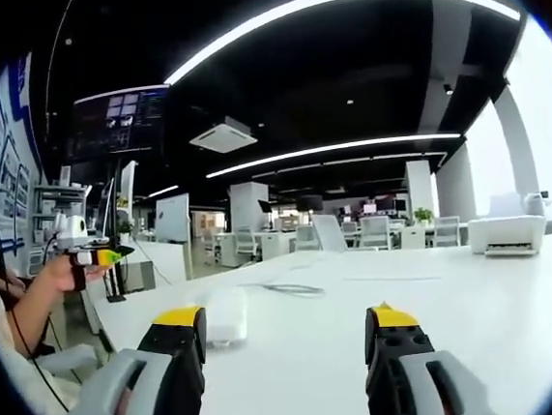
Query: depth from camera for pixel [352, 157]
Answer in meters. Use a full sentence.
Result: In this image, the depth of pixel [352, 157] is roughly 4.916m.
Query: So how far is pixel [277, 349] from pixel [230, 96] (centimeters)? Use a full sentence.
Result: The distance separating pixel [277, 349] and pixel [230, 96] is roughly 314.4cm.
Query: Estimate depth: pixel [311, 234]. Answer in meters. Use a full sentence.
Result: The distance from the camera to pixel [311, 234] is 3.745m.
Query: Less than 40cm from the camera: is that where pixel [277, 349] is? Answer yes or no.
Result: Yes
